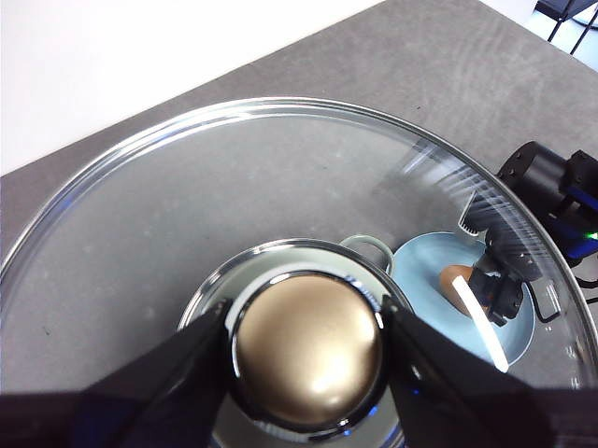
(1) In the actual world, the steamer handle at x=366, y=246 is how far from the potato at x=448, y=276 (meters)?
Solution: That's roughly 0.123m.
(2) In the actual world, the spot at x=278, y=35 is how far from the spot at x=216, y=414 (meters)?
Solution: That's roughly 0.829m.
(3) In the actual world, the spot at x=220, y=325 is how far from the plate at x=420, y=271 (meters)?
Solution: That's roughly 0.514m.
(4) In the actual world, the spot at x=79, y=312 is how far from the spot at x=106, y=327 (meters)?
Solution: That's roughly 0.041m.
